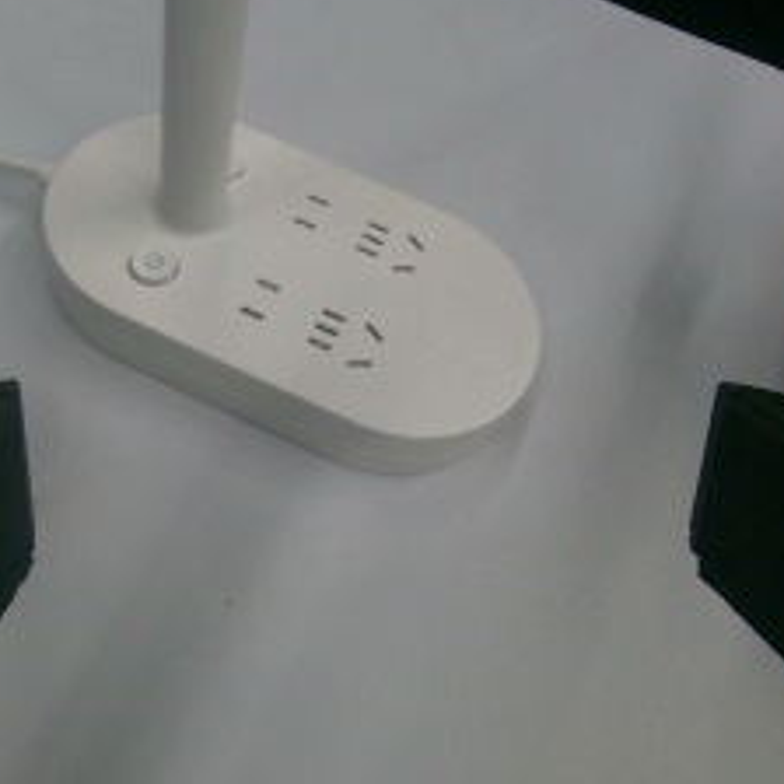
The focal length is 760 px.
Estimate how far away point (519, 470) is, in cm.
26.7
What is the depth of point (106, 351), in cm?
26.5
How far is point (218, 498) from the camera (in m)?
0.245
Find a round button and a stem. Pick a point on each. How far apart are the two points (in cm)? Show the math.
Round button: at (148, 267), depth ≈ 24.8 cm
Stem: at (197, 85), depth ≈ 21.0 cm
Gap in the image plane ≈ 5.0 cm
Depth gap = 24.8 − 21.0 = 3.8 cm
Distance = √(gap in the image plane² + depth gap²) = √(5.0² + 3.8²) = 6.3 cm
